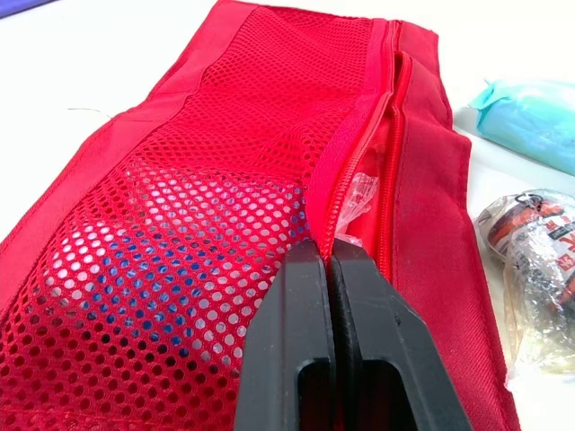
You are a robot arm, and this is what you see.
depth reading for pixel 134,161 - 14 centimeters
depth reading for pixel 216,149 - 14 centimeters
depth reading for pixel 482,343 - 11 centimeters
